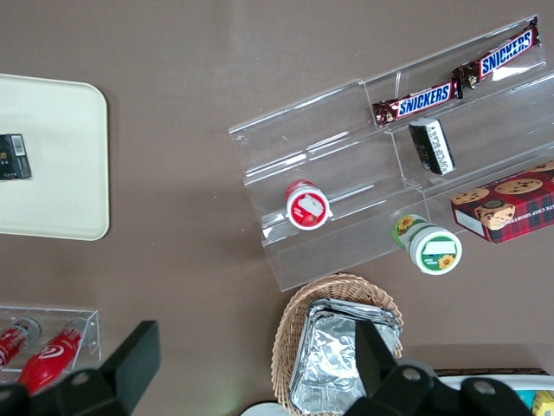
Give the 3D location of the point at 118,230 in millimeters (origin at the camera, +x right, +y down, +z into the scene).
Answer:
(-286, 43, 601)

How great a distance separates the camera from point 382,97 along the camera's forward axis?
1.822 feet

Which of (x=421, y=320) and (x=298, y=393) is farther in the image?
(x=421, y=320)

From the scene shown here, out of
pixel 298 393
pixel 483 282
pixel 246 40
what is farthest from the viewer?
pixel 483 282

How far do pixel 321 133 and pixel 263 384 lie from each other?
498mm

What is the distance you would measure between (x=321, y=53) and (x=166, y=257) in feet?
1.422

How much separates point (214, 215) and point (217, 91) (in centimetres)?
20.6

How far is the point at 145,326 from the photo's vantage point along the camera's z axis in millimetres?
130

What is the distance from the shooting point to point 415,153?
1.895 ft

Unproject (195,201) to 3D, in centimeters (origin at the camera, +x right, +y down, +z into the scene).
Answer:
(-15.0, -0.7, 59.1)

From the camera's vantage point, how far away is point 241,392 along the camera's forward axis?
683 mm

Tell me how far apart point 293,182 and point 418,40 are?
0.294 metres

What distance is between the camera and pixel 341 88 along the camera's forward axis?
0.548 meters

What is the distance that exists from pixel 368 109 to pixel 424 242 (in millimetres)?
276

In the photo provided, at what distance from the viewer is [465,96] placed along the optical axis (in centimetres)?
53.8

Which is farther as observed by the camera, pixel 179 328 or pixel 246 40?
pixel 179 328

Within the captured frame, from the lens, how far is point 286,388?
62.7 centimetres

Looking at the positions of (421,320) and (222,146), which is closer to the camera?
(222,146)

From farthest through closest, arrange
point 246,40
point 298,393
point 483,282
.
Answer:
point 483,282
point 298,393
point 246,40

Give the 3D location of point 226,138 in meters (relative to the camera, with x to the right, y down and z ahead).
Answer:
(-0.092, -0.111, 0.566)

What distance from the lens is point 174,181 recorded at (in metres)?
0.583

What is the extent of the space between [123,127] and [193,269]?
0.269 m

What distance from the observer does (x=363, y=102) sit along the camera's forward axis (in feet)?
1.817
